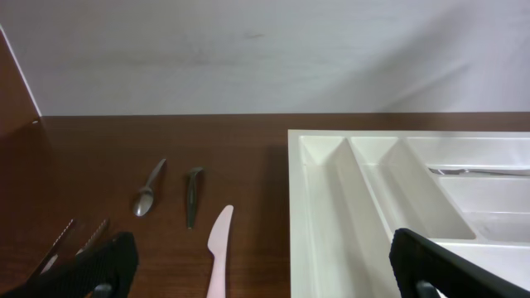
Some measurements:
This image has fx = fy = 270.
> What's the straight-line gap from fingertip to the white knife (mm)? Format: JSON
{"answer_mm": 228}
> The shiny metal spoon located at (144, 203) right of the gripper? Format: JSON
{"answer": false}
> Give me the range from the camera to the shiny metal spoon located at (144, 203). Measure in mm. Format: JSON
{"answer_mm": 354}
